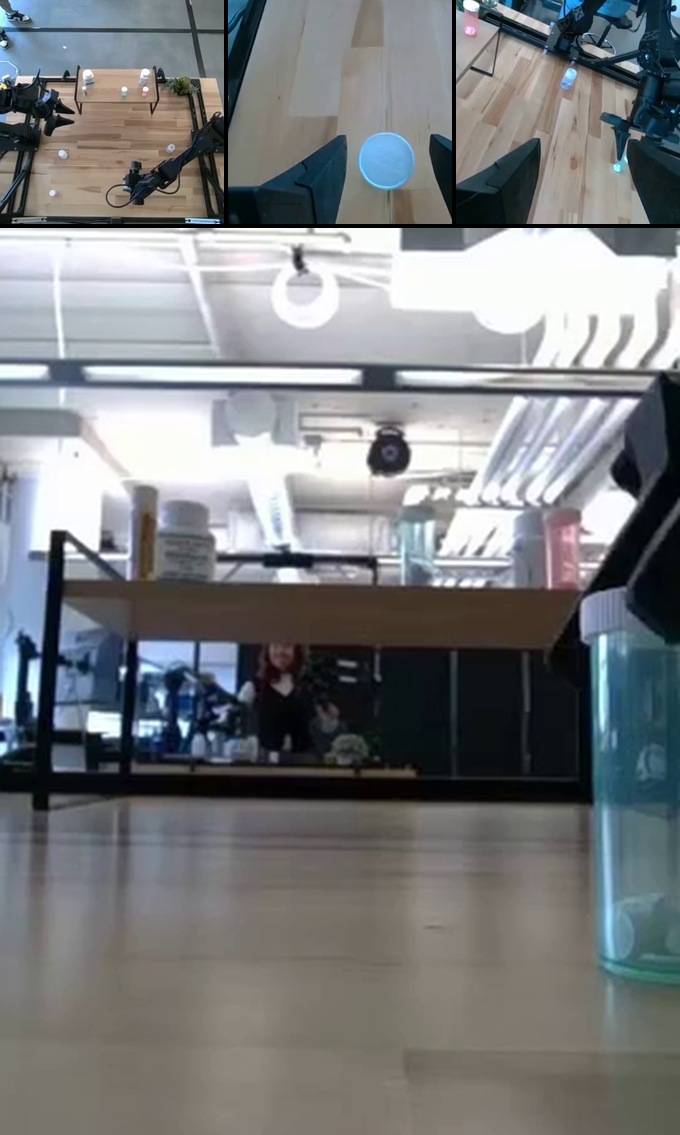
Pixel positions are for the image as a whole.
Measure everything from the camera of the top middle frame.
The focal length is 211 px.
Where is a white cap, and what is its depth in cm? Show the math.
Location: (387, 159)
Edges: (358, 161), (414, 161)
Span in the image = 414 - 358 = 56 px
True span ~ 2.7 cm
Depth = focal length * true span / span in the image = 211 * 2.7 / 56 = 10.2 cm
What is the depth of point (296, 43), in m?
0.209
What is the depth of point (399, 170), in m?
0.100
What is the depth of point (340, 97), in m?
0.182
